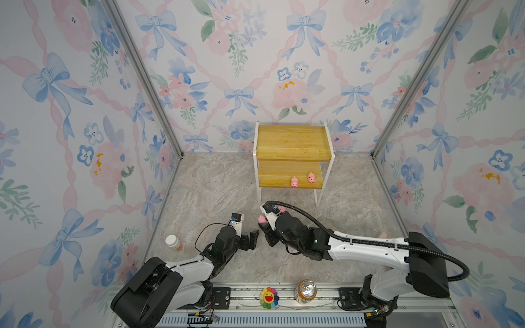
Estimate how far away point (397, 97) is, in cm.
97.8
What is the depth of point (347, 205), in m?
1.00
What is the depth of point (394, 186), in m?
1.08
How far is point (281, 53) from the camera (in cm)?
84.2
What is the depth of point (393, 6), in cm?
71.9
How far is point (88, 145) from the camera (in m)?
0.61
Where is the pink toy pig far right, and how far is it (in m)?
(312, 176), 0.884 m
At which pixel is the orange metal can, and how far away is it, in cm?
(306, 292), 67.3 cm
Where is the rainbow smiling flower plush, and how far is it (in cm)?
(269, 297), 75.3 cm
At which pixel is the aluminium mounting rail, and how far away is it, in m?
(252, 305), 0.747 m
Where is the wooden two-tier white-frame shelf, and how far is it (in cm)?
(287, 156), 75.9 cm
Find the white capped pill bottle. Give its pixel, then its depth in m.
(172, 240), 0.819 m
